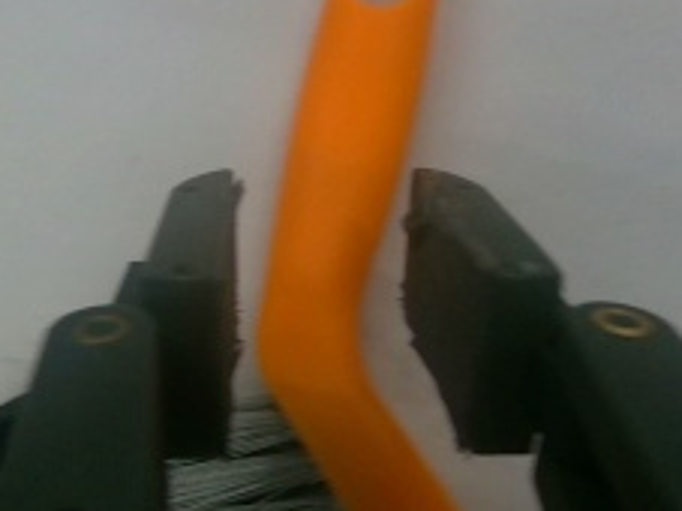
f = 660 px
[request] Estimate the distance between the camera and point column 425, row 314.
[reply] ~9.4 centimeters
[request] What's the camera depth reading for point column 560, row 205?
[reply] ~14.1 centimeters
[request] Determine the distance from point column 280, row 284 to point column 52, row 4.
[reply] ~9.9 centimeters
